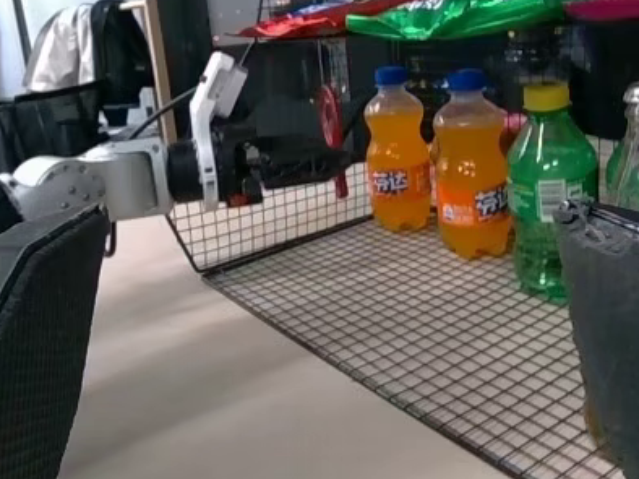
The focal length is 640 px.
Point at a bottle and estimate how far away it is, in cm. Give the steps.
Location: (474, 220)
Edge pixels: (466, 70), (475, 255)
Size in the image = √((475 - 466)² + (255 - 70)²) = 185 px
Actual size ≈ 15.4 cm
Distance = focal length · actual size / size in the image = 640 · 15.4 / 185 = 53.3 cm
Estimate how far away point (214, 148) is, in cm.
47.1
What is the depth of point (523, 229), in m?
0.450
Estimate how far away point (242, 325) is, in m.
0.479
